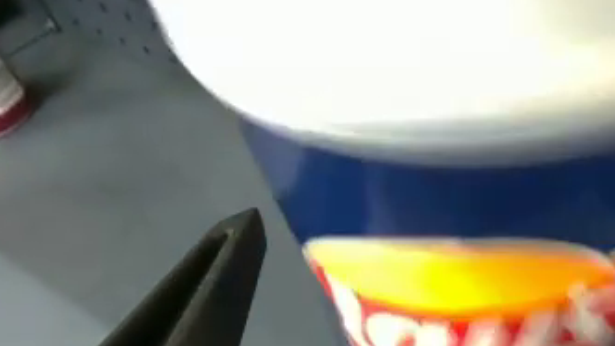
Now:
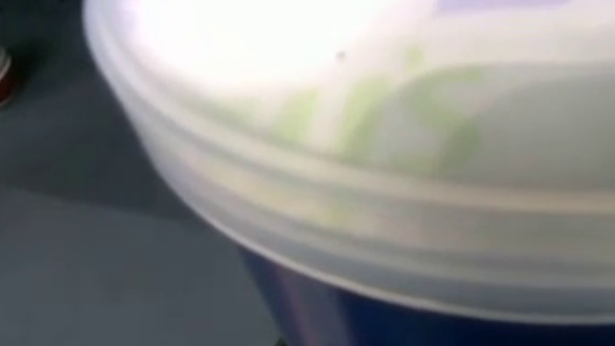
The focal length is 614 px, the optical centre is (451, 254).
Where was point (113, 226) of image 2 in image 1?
[21, 291]
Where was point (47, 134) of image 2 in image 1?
[24, 172]
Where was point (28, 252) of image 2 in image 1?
out of view
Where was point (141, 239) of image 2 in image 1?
[36, 312]
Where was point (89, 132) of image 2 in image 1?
[60, 178]
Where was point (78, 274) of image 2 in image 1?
out of view
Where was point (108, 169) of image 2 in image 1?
[53, 223]
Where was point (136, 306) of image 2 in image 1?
out of view
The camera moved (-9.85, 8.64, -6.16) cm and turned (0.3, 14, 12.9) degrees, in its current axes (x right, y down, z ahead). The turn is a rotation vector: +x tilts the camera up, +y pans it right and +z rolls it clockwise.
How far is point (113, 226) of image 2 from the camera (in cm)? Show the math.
Match in image 1: (21, 291)
Lens distortion: small
Corrected for the turn = (21, 291) rotated by (-0.3, -14, -12.9) degrees = (-228, 442)
Disparity in x = -228 − 113 = -341 px
Pixels from centre = -228 − 451 = -679 px
Depth = (focal length × move right − pixels from centre × move ahead) ÷ disparity = (614 × (-9.85) − (-679) × (-6.16)) ÷ (-341) = (-6047.9 − 4182.64) ÷ (-341) = -10230.54 ÷ (-341) = 30.0 cm
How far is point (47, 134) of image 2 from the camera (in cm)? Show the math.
Match in image 1: (24, 172)
Lens distortion: small
Corrected for the turn = (24, 172) rotated by (-0.3, -14, -12.9) degrees = (-260, 297)
Disparity in x = -260 − 47 = -307 px
Pixels from centre = -260 − 451 = -711 px
Depth = (focal length × move right − pixels from centre × move ahead) ÷ disparity = (614 × (-9.85) − (-711) × (-6.16)) ÷ (-307) = (-6047.9 − 4379.76) ÷ (-307) = -10427.66 ÷ (-307) = 34.0 cm
